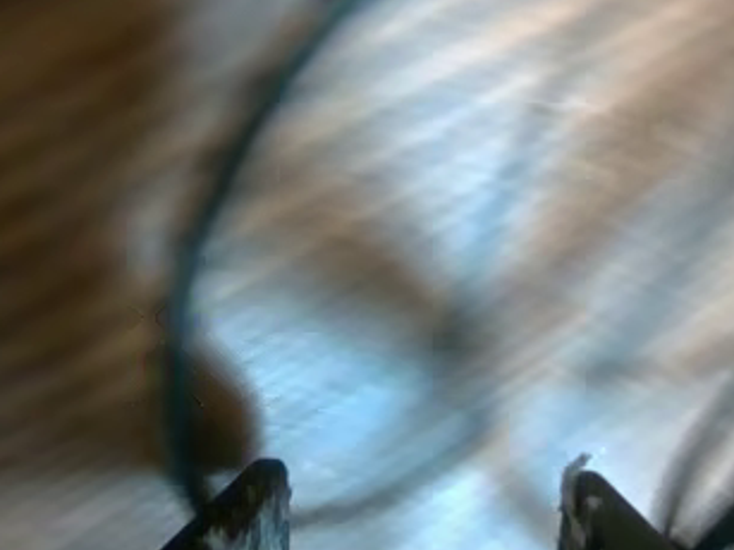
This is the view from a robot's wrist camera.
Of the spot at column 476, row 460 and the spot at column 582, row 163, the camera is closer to the spot at column 582, row 163.
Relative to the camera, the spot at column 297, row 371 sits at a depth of ten centimetres.
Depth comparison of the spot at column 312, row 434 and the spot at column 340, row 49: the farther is the spot at column 312, row 434.
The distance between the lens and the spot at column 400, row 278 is nine centimetres.
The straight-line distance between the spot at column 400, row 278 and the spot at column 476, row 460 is four centimetres.
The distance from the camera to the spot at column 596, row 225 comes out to ten centimetres.
